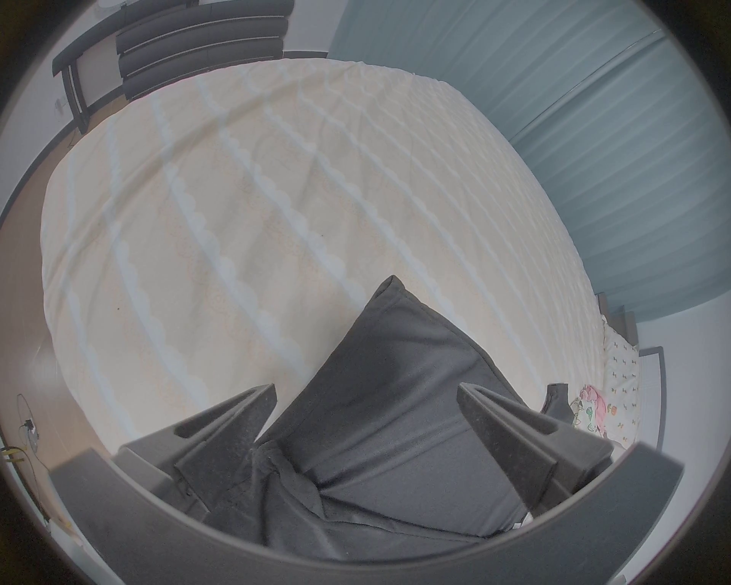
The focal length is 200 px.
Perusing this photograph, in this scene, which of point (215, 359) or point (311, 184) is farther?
point (311, 184)

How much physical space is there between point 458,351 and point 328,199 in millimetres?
220

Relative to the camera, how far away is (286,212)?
176mm

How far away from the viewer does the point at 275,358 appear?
0.476 feet

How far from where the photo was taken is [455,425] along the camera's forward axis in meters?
0.185

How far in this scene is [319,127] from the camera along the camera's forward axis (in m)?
0.228

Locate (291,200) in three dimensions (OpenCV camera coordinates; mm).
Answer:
(-74, -93, 181)

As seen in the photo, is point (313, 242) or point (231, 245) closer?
point (231, 245)

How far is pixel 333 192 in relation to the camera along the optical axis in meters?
0.204

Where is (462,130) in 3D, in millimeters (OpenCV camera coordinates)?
(280, -465, 433)

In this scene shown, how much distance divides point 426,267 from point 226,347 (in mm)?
216

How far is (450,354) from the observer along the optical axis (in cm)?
20.1

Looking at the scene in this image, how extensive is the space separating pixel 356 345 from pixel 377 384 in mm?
40

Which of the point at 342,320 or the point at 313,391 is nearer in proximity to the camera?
the point at 313,391

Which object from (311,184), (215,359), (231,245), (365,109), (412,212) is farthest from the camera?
(365,109)

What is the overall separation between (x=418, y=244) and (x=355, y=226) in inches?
3.17

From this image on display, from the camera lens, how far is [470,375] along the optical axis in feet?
0.682

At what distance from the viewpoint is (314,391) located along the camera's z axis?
14.7cm

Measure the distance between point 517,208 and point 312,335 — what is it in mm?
575

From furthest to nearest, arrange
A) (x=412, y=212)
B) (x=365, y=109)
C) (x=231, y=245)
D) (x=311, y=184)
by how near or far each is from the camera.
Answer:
(x=365, y=109) → (x=412, y=212) → (x=311, y=184) → (x=231, y=245)

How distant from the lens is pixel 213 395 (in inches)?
4.63

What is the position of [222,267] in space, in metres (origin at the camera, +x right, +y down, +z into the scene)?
(-0.118, -0.021, 0.142)

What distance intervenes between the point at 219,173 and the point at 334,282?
170 millimetres
